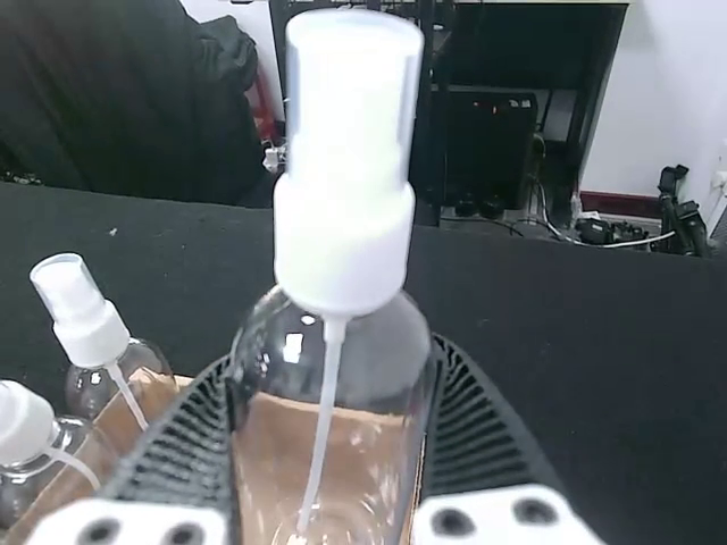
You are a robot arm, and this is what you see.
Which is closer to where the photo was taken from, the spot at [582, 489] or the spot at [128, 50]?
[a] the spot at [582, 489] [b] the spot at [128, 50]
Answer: [a] the spot at [582, 489]
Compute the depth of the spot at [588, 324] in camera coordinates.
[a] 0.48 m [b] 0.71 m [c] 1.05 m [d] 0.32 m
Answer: [d] 0.32 m
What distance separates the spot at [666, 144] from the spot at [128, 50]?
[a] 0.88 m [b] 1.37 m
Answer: [b] 1.37 m
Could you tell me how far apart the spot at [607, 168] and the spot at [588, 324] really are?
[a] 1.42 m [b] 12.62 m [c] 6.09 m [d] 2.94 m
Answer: [a] 1.42 m
